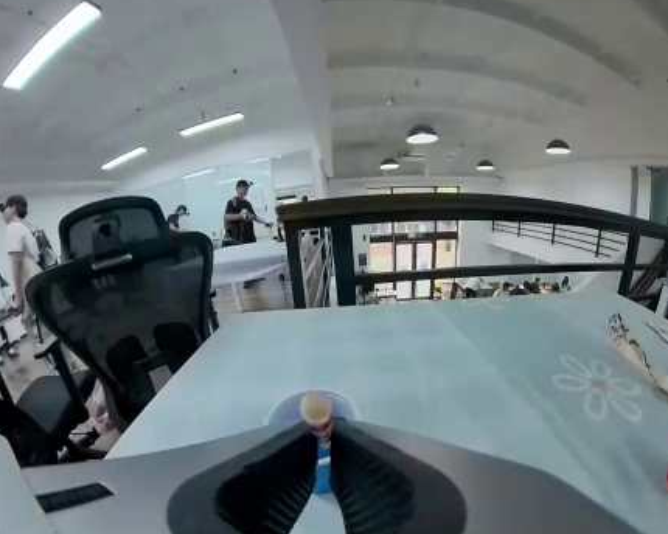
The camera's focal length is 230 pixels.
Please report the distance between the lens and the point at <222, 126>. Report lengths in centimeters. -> 427.2 centimeters
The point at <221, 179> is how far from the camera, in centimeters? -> 474.0 centimeters
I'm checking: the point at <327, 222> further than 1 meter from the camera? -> no
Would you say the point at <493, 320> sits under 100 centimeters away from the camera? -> yes
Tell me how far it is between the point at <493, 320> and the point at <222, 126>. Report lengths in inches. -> 216.8 inches
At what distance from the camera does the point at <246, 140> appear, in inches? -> 178.1 inches
